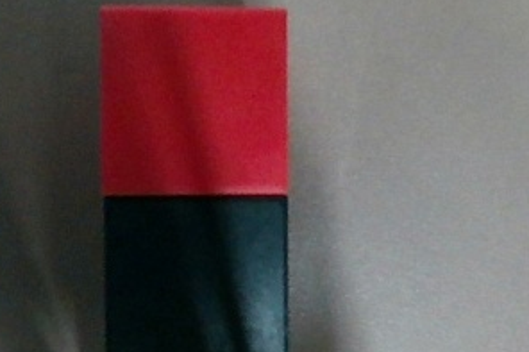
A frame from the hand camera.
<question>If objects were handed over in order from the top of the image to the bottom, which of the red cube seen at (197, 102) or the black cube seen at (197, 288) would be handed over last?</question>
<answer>the black cube</answer>
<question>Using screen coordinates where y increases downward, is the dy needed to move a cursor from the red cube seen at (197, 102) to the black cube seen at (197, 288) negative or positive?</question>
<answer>positive</answer>
